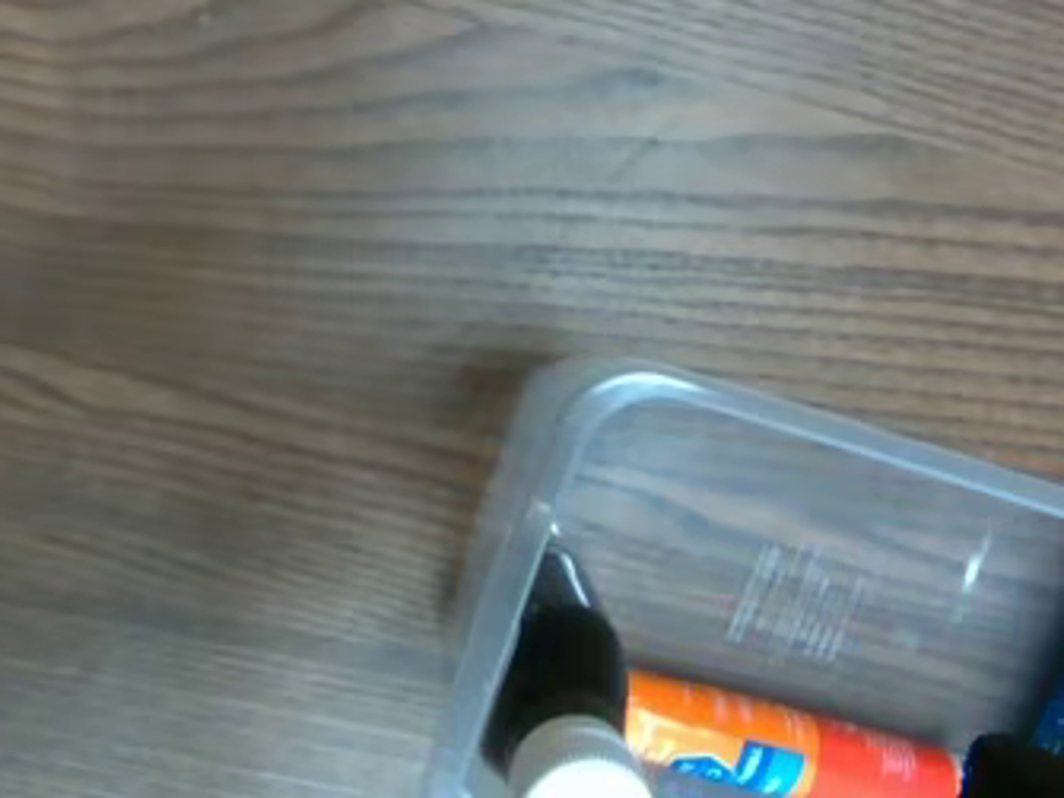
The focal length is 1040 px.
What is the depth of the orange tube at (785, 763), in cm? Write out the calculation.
Actual span: about 2.8 cm
Edges: (778, 796), (799, 710)
Span in pixels = sqrt((799 - 778)^2 + (796 - 710)^2) = 89 px
Distance from the camera = focal length * actual span / span in pixels = 1040 * 2.8 / 89 = 32.7 cm
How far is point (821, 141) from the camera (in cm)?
31.3
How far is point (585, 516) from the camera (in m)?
0.329
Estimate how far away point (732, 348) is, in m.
0.323
